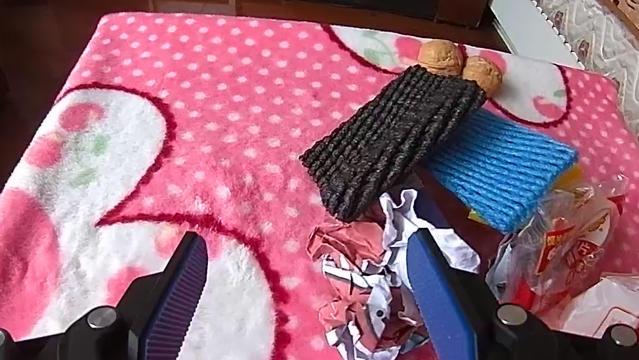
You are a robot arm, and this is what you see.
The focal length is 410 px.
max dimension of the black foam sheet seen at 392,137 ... 8.9 centimeters
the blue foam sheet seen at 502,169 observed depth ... 17.7 centimeters
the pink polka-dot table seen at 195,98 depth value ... 27.9 centimeters
